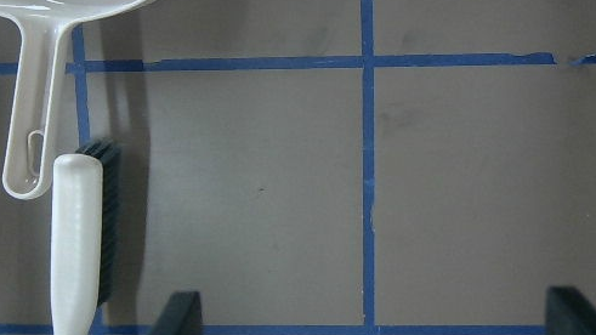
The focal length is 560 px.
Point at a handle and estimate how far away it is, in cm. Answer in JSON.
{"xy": [28, 164], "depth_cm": 41.4}
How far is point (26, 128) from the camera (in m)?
0.415
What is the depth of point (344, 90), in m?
0.470
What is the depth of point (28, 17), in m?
0.418
